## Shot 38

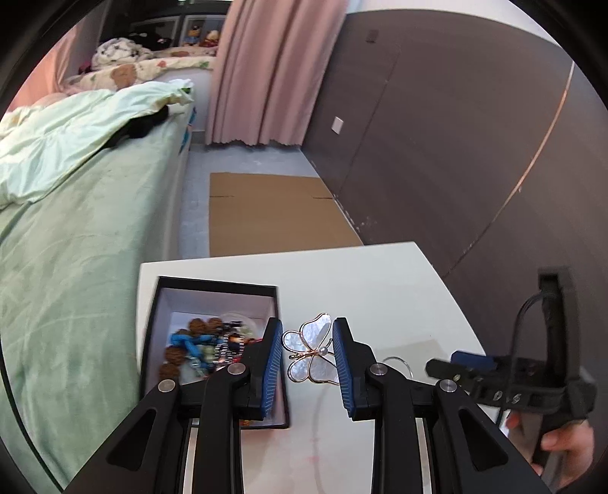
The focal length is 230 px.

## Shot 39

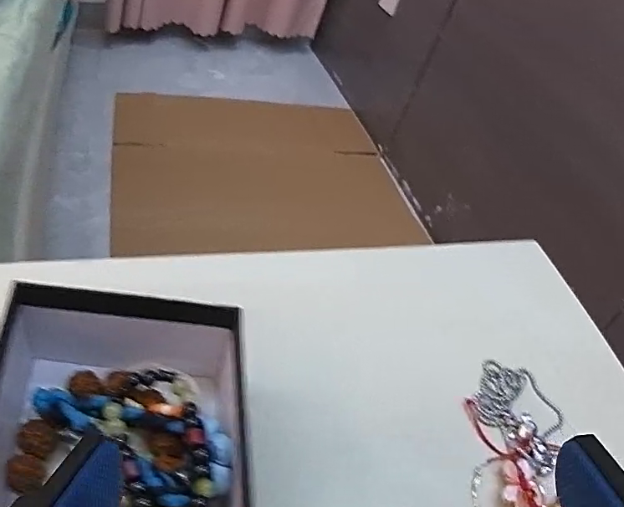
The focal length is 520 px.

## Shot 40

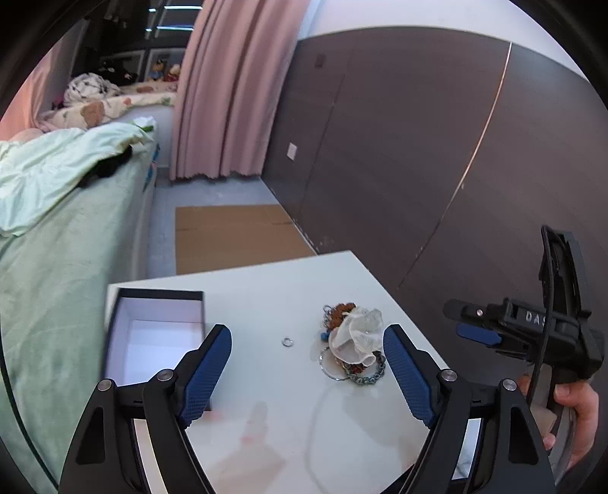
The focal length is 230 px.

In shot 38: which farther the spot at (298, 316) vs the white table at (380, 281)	the white table at (380, 281)
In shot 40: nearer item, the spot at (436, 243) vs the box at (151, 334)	the box at (151, 334)
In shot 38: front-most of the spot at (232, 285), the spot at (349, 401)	the spot at (349, 401)
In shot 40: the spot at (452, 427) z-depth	47 mm
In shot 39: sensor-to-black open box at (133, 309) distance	219 mm
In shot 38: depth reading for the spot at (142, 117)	423 mm
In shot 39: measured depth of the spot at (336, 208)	1150 mm
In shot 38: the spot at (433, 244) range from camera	740 mm
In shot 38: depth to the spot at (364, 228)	1095 mm
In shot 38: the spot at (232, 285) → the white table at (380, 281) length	215 mm
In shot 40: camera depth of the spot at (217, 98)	1129 mm
